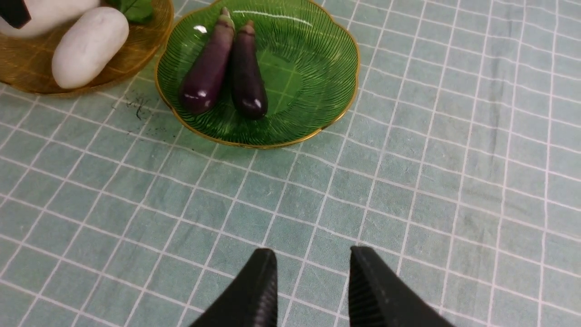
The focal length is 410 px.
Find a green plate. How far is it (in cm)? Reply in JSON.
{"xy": [307, 55], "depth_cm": 56.2}
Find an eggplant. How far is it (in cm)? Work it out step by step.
Pixel: (200, 86)
Edges: (198, 55), (226, 70)
Size in the image = sqrt((226 - 198)**2 + (70 - 55)**2) = 32 px
Real size ~ 3.8 cm
Distance = focal length * real size / size in the image = 410 * 3.8 / 32 = 48.7 cm
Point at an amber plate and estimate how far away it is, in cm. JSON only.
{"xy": [25, 53], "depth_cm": 54.9}
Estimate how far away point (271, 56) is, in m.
0.561
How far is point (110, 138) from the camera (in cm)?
49.5
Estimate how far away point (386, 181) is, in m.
0.477
